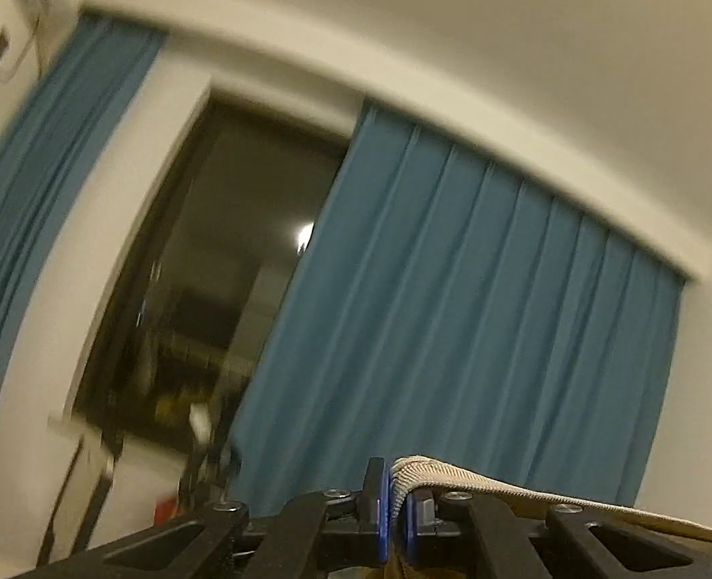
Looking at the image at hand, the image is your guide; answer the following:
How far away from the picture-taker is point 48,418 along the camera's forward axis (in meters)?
1.54

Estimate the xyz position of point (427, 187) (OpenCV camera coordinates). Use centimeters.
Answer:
(26.1, -38.3, 184.6)

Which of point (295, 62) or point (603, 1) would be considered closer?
point (603, 1)

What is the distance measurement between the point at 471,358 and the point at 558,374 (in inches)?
15.14

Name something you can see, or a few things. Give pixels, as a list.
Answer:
- ribbed beige hem [459,475]

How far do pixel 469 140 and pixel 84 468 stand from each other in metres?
1.72

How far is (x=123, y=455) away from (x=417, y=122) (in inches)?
64.35

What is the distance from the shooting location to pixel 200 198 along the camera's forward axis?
1.90m

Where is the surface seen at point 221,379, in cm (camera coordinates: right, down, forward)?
(-49.7, 32.1, 178.2)

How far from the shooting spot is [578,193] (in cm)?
188.2

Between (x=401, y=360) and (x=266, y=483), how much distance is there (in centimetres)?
62.7

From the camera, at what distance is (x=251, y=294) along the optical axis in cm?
187.7

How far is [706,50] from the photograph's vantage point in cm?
117.5

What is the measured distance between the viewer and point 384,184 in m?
1.81

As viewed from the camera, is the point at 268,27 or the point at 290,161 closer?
the point at 268,27

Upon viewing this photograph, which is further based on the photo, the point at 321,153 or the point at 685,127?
the point at 321,153

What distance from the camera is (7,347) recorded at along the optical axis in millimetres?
1511

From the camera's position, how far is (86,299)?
5.412 feet
